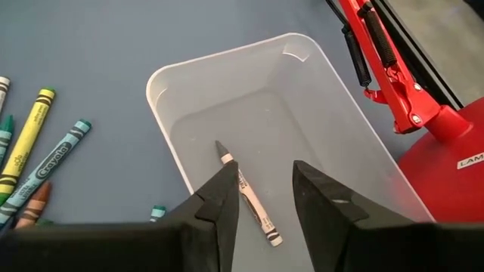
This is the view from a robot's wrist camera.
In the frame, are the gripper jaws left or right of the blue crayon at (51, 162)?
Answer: right
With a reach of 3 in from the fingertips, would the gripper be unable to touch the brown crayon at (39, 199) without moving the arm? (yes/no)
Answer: yes
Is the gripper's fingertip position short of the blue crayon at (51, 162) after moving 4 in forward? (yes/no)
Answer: no
